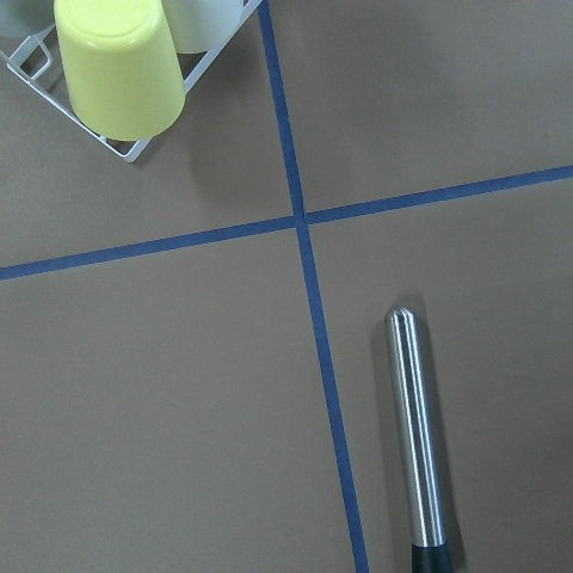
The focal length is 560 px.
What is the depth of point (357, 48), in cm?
45.3
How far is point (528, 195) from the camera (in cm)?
43.7
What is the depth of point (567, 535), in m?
0.414
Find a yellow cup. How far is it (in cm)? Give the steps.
Pixel: (123, 76)
Edge pixels: (65, 75), (176, 56)
Apparent size = √((176 - 65)² + (75 - 56)²) = 113 px
Actual size ≈ 6.6 cm
Distance from the camera = focal length · actual size / apparent size = 560 · 6.6 / 113 = 32.7 cm
